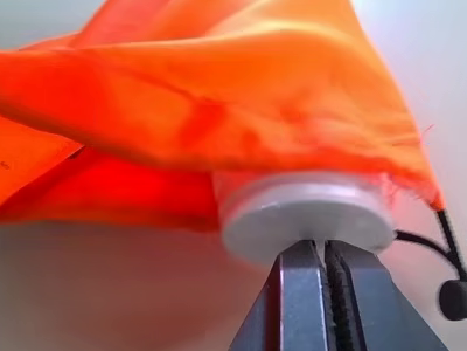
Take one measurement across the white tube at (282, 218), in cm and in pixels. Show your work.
Real size ≈ 3.4 cm
Edges: (221, 224), (388, 208)
Apparent size = √((388 − 221)² + (224 − 208)²) = 168 px
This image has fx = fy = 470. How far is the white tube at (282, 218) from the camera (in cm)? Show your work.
Depth = focal length × real size / apparent size = 470 × 3.4 / 168 = 9.5 cm
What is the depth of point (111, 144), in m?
0.090
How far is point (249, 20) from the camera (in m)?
0.111
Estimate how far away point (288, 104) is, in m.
0.100
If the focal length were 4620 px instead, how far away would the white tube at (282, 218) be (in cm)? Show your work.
Depth = focal length × real size / apparent size = 4620 × 3.4 / 168 = 93.5 cm
